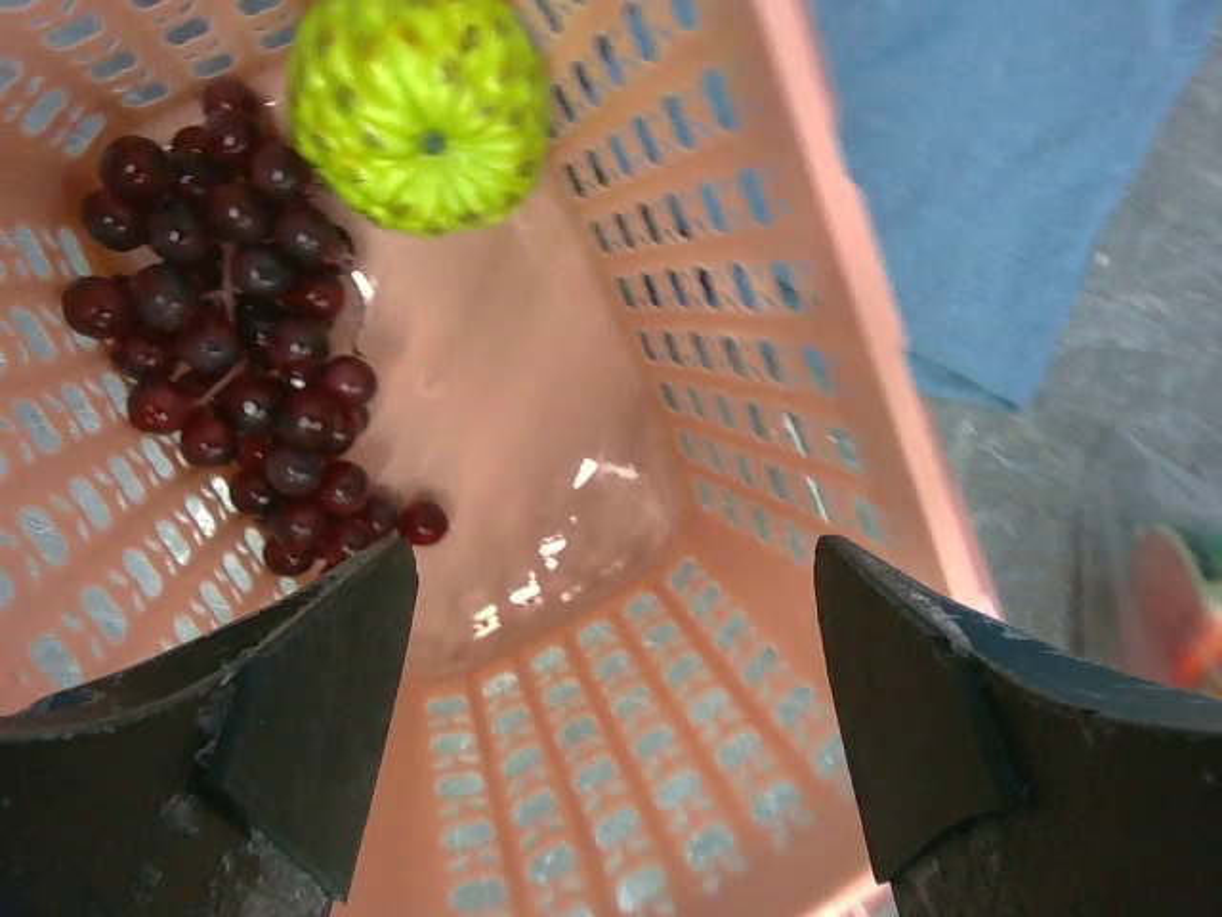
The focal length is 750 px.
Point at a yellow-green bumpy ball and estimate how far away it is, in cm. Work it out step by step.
Position in the image: (417, 96)
Edge pixels: (291, 117), (547, 117)
Span in pixels = 547 - 291 = 256 px
Physical span ≈ 7.3 cm
Distance = focal length · physical span / span in pixels = 750 · 7.3 / 256 = 21.4 cm
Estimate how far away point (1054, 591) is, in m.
0.413
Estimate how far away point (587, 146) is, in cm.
23.9
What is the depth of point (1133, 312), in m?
0.384
